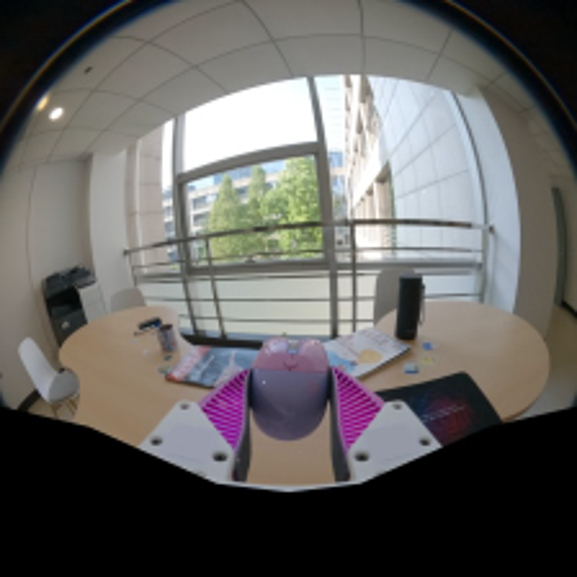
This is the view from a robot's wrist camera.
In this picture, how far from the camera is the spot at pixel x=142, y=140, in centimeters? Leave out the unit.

209.0

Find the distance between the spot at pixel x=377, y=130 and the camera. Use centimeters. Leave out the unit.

193.0

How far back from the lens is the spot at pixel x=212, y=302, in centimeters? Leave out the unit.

223.9

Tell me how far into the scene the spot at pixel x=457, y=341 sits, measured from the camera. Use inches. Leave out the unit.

22.9

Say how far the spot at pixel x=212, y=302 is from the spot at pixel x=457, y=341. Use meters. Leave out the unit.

2.141

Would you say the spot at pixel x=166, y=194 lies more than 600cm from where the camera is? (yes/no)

No.

